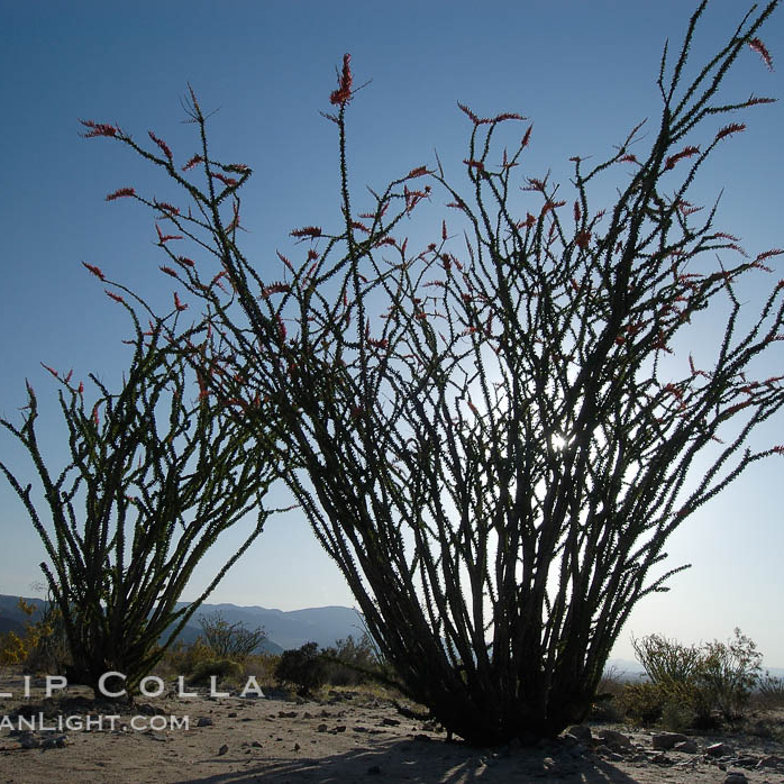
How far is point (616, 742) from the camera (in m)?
3.968
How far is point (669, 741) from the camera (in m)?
4.293
